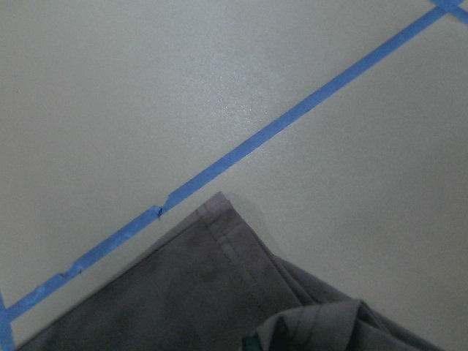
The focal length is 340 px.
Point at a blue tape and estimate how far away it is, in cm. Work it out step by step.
Location: (106, 246)
Edges: (8, 315), (160, 208)
Size in pixels = √((160 − 8)² + (315 − 208)²) = 186 px
Physical size ≈ 12.2 cm
Depth = focal length × physical size / size in pixels = 340 × 12.2 / 186 = 22.3 cm
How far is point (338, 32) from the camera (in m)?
0.271
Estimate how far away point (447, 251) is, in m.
0.192
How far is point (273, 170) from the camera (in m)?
0.232
